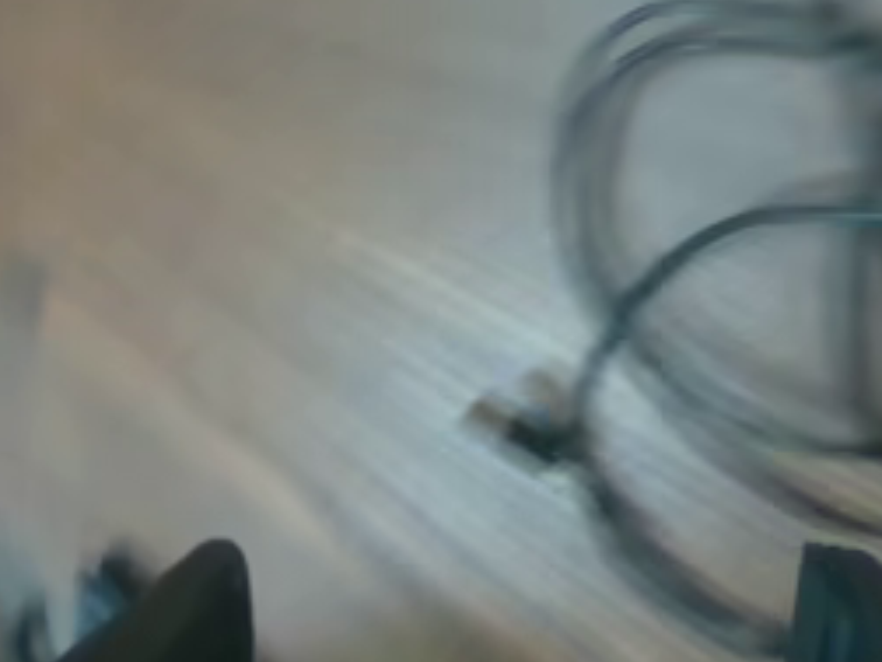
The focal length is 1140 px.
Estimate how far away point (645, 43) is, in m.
0.289
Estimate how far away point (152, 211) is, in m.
0.455
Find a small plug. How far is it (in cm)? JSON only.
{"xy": [523, 418], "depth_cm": 34.0}
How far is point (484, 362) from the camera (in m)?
0.347
